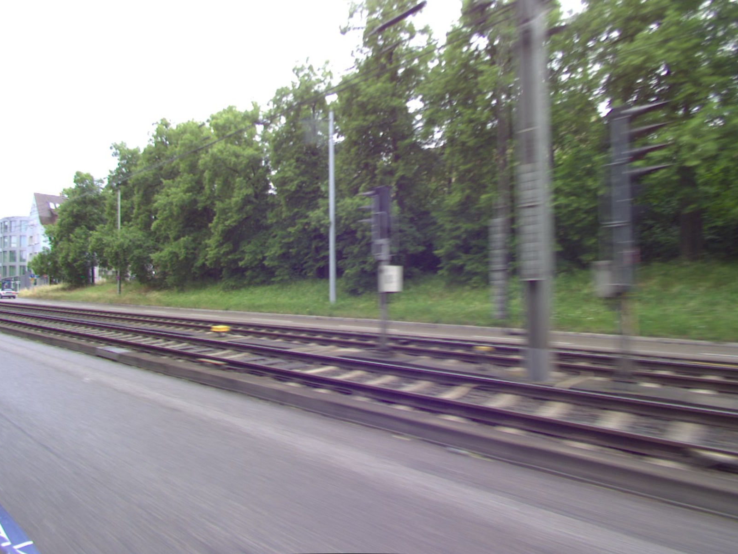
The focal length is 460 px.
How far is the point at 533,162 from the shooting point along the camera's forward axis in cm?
723

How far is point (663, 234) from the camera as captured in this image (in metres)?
27.2

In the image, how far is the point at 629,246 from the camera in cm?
626

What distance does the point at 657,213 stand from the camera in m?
25.9

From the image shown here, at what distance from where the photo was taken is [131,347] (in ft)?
34.2

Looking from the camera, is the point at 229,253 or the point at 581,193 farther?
the point at 229,253

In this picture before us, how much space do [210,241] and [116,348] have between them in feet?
94.1

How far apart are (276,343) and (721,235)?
1078 inches

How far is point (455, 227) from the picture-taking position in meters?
23.5

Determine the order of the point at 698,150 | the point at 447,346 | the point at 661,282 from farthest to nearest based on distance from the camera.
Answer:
the point at 661,282 → the point at 698,150 → the point at 447,346

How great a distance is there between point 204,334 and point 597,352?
10.3 metres

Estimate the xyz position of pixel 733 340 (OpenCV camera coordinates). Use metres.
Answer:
(10.56, 1.79, 13.83)

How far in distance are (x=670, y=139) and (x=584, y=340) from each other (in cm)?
919

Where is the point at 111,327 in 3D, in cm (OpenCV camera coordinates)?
(-966, 183, 1686)

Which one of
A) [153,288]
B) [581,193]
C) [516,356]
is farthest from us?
[153,288]

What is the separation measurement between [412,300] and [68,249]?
167 feet

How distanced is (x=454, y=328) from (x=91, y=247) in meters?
53.4

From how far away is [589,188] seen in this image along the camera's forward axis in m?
19.7

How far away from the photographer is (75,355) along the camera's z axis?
9.61 meters

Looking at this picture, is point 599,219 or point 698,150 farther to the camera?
point 599,219

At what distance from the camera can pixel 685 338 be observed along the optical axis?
47.4ft

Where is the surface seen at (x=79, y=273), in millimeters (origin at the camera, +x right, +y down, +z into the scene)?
(-35296, -465, 54698)

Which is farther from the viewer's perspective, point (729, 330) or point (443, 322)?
point (443, 322)
